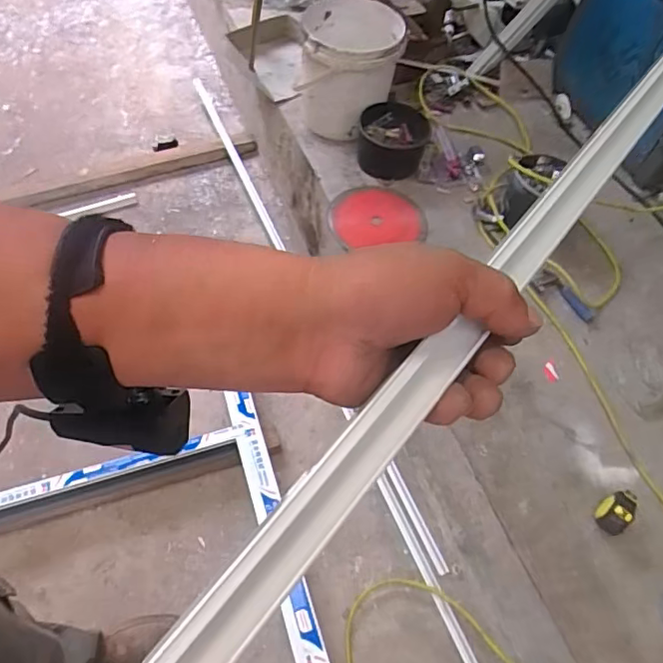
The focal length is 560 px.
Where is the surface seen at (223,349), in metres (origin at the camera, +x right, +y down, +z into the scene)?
(-0.048, 0.008, 0.244)

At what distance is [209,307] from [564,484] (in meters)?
0.901

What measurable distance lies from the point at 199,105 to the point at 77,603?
1634mm

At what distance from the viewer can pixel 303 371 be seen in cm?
24.8

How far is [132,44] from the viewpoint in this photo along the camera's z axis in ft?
7.711

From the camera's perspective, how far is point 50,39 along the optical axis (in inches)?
94.01

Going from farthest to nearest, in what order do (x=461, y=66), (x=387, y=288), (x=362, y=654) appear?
(x=461, y=66)
(x=362, y=654)
(x=387, y=288)

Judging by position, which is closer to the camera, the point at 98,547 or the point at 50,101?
the point at 98,547

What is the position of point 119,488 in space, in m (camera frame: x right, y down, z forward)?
(-0.457, 0.338, 1.189)

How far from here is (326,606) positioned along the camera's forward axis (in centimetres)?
111.9

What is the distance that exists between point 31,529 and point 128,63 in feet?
6.143

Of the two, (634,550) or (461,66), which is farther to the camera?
(461,66)

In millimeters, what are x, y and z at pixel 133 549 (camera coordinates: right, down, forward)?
(-407, 447, 1139)

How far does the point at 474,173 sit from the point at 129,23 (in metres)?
1.953

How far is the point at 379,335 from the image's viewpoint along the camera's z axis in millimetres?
245

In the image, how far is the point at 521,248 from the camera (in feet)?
1.009

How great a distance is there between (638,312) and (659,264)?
15.2 cm

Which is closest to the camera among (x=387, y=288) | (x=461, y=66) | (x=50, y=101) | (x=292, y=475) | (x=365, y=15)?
(x=387, y=288)

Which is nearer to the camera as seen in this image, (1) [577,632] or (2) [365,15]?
(1) [577,632]

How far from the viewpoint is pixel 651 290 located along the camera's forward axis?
1.184 meters

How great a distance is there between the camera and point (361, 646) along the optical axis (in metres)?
1.077

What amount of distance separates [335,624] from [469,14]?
58.54 inches

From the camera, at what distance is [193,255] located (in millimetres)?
243
